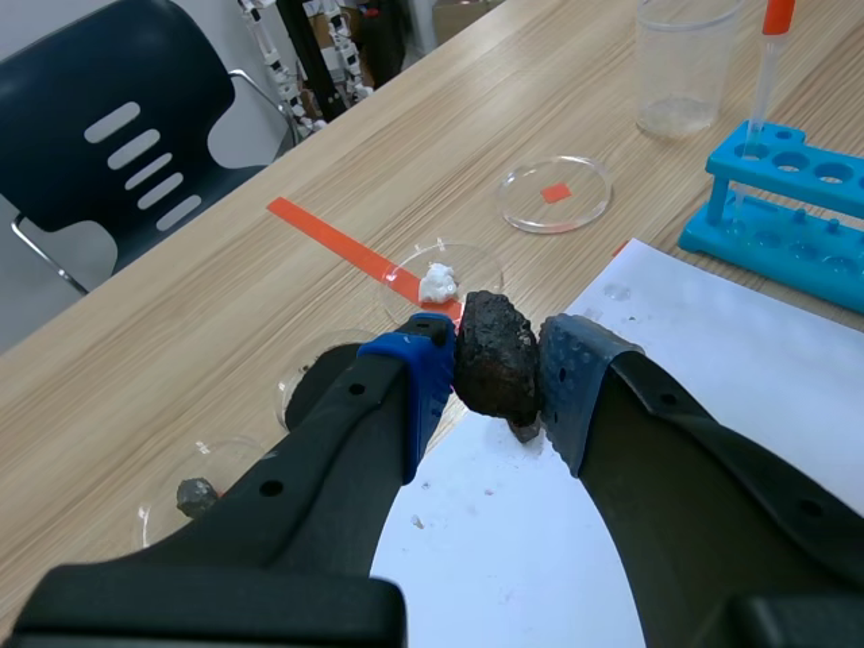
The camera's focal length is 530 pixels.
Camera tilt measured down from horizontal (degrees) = 49
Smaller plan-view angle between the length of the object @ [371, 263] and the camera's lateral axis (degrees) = 46
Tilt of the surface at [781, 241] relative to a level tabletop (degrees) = 0
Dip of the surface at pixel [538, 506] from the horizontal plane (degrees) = 1
